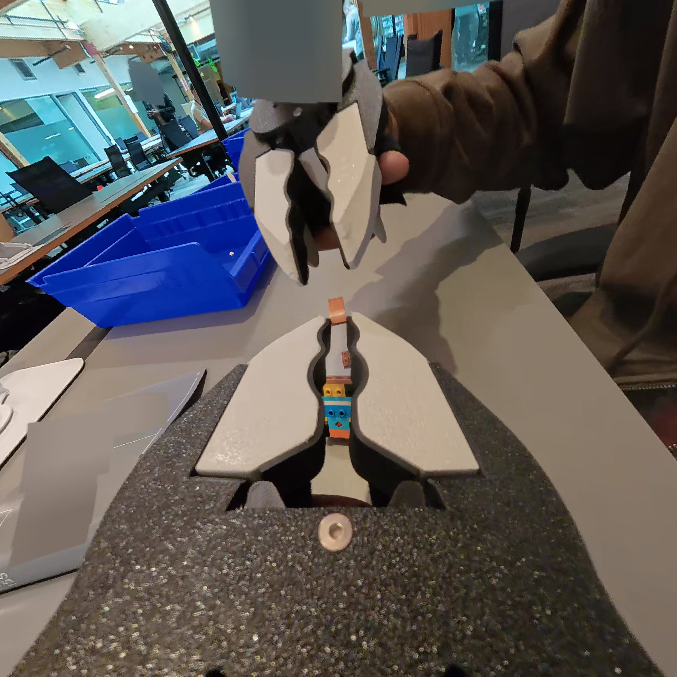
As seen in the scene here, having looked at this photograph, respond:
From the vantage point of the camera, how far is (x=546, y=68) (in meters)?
0.25

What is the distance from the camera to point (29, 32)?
4.57 m

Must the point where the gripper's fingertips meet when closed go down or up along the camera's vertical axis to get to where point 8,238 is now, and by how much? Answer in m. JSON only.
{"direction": "up", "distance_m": 0.518}

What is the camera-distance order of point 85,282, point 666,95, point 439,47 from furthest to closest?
1. point 439,47
2. point 85,282
3. point 666,95

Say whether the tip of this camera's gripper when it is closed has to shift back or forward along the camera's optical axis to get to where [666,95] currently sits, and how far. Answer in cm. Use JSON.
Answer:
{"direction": "forward", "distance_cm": 5.0}

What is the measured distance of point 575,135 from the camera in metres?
0.26

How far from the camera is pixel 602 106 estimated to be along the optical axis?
238mm

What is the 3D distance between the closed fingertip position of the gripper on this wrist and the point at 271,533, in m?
0.10

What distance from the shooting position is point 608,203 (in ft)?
5.27

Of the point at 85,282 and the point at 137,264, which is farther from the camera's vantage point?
the point at 85,282

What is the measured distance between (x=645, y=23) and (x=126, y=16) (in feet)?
25.80

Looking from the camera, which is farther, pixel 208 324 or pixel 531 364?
pixel 208 324

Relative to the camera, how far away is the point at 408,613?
0.04 m

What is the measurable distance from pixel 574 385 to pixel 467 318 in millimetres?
96

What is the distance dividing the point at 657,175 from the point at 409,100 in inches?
7.09

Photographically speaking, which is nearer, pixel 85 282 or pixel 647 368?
pixel 647 368

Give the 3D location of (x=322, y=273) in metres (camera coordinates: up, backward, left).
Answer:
(0.091, -0.394, 0.022)

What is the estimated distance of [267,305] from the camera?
1.225 ft

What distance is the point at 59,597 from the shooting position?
0.18 m

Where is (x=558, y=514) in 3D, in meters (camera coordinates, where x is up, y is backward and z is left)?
(-0.035, -0.056, -0.043)

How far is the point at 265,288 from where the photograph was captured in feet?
1.33

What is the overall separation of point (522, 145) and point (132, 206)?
9.333 feet

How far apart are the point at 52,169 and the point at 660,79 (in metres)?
3.63

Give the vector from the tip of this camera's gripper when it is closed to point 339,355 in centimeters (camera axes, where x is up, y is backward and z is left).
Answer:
(-2.6, -12.9, -0.2)

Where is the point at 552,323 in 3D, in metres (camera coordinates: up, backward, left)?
(0.013, -0.236, -0.178)

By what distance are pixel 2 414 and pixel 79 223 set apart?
191.4 centimetres

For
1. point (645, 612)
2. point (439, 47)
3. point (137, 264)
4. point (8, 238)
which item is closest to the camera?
point (645, 612)
